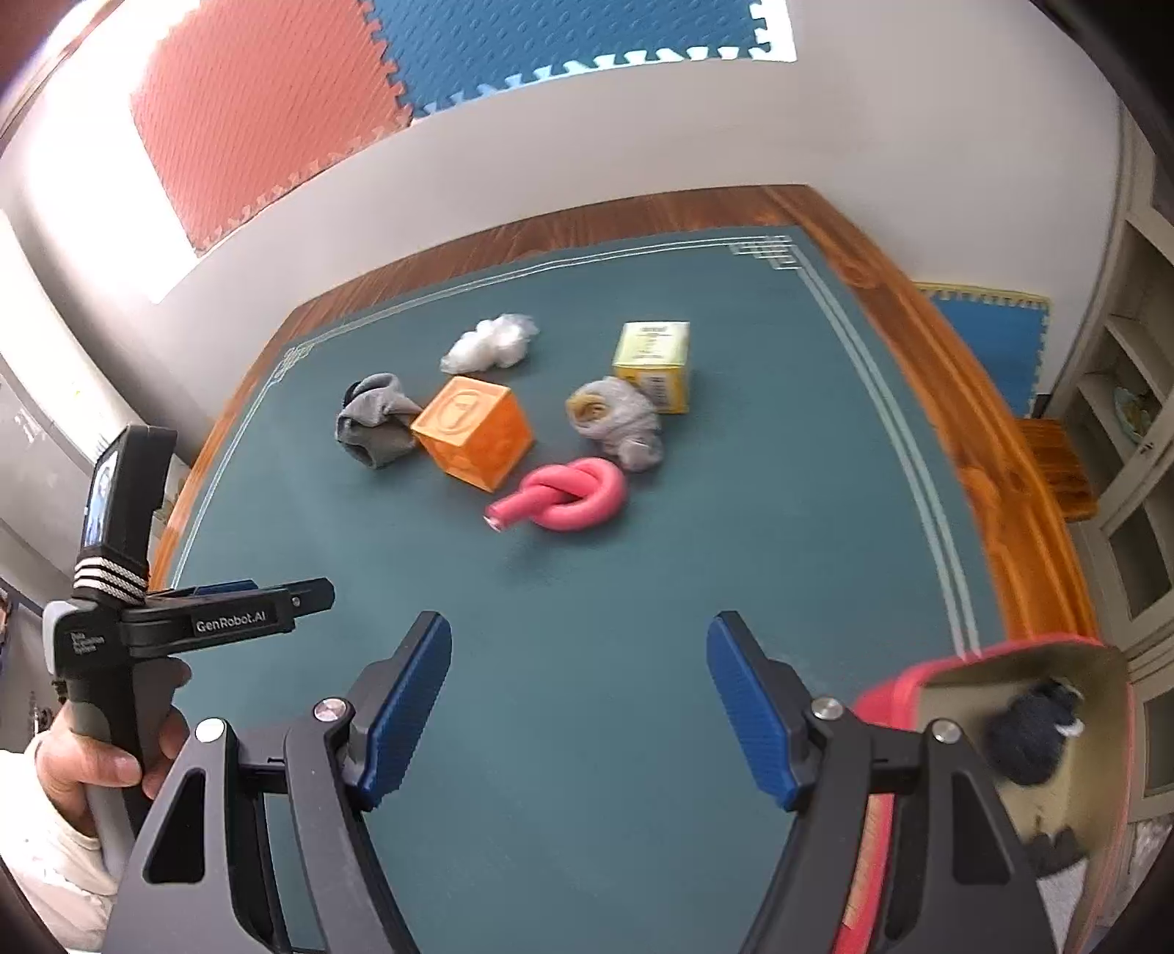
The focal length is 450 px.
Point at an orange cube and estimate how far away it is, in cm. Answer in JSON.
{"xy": [475, 431], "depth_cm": 27.9}
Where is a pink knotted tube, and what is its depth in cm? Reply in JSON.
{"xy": [567, 497], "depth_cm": 28.0}
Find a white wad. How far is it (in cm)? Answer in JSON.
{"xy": [490, 343], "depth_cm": 36.9}
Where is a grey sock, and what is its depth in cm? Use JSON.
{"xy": [373, 428], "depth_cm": 33.3}
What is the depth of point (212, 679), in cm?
28.6
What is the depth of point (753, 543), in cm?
24.5
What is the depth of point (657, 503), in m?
0.276
